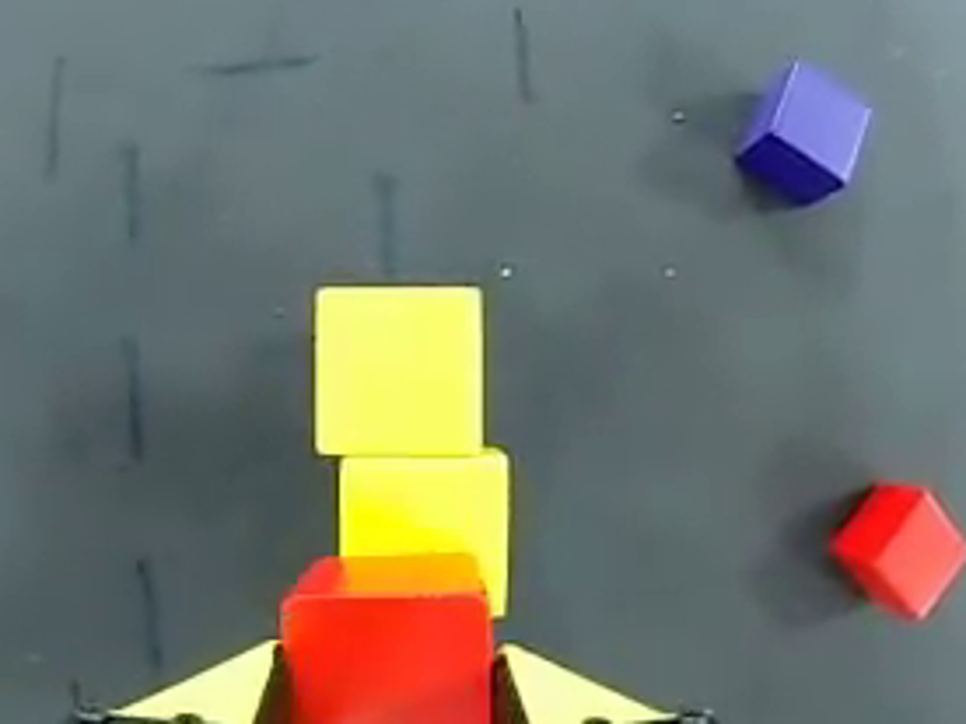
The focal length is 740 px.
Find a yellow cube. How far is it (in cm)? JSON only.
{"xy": [397, 501], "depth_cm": 12.9}
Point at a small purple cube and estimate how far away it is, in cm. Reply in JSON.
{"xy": [810, 131], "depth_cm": 18.3}
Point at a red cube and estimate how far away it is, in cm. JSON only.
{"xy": [390, 638], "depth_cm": 9.8}
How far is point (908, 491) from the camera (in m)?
0.187
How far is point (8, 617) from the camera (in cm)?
22.4
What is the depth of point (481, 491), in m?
0.129
